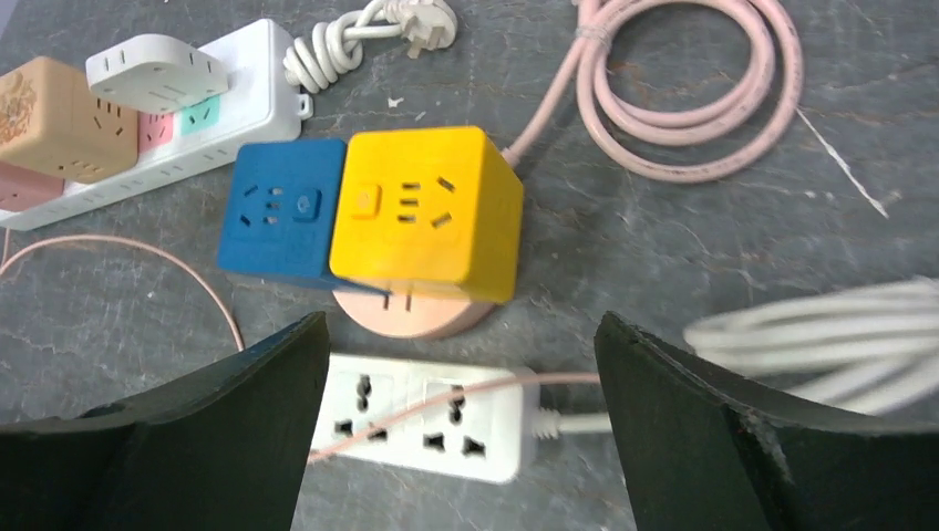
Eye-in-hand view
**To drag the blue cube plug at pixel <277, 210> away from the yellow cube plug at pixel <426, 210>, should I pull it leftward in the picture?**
yes

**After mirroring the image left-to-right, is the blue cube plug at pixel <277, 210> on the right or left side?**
right

